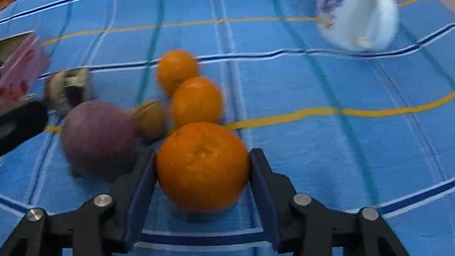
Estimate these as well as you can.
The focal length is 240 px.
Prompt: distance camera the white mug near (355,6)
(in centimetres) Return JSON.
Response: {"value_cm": 18.0}

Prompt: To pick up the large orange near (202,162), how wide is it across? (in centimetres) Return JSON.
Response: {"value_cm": 4.4}

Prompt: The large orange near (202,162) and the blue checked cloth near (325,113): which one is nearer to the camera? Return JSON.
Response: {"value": "large orange"}

